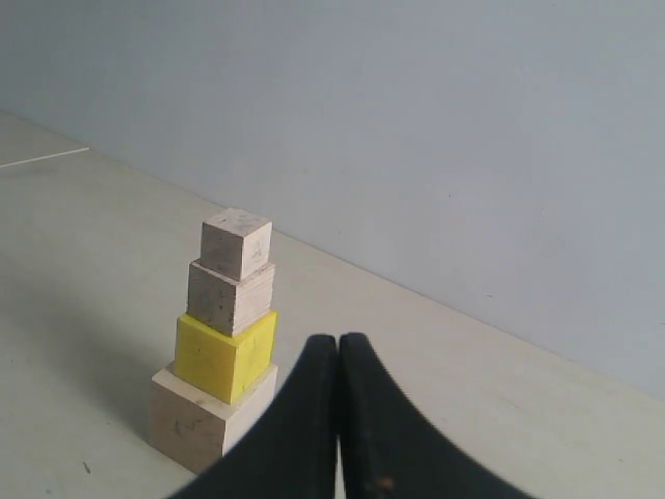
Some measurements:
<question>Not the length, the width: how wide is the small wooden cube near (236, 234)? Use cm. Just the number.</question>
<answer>5.5</answer>
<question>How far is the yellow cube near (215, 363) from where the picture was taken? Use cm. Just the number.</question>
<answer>42.3</answer>
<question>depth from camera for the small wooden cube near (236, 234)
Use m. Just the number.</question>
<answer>0.384</answer>
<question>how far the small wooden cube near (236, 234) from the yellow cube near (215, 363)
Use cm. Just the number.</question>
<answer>11.6</answer>
